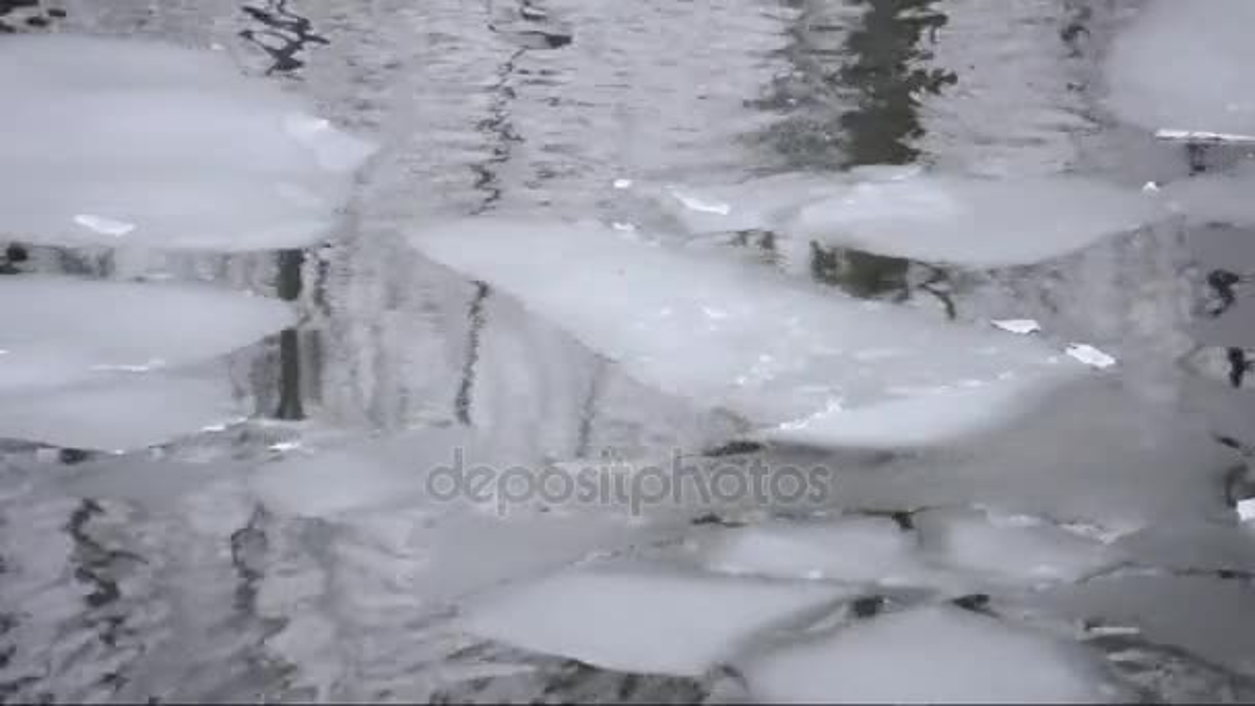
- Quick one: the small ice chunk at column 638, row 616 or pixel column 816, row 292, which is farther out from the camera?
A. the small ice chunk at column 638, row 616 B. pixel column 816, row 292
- B.
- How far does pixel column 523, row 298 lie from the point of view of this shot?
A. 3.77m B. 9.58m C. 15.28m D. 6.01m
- D.
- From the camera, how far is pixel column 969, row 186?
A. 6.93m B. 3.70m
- A.
